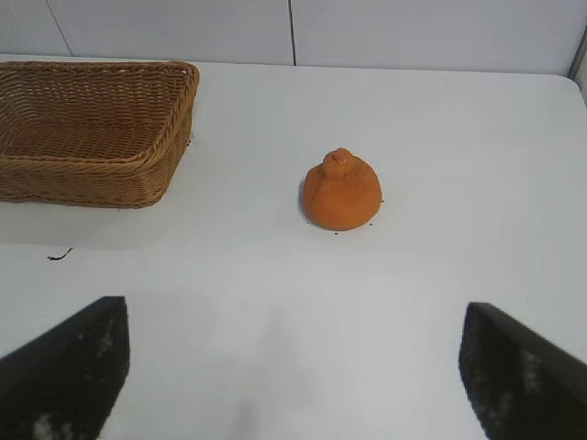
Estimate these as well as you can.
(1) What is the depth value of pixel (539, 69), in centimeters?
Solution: 66.3 cm
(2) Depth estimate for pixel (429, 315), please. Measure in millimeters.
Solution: 398 mm
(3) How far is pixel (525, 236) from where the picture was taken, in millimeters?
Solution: 459 mm
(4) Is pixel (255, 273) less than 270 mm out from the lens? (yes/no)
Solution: no
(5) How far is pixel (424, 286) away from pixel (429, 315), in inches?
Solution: 1.2 in
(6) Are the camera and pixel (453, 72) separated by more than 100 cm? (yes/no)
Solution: no
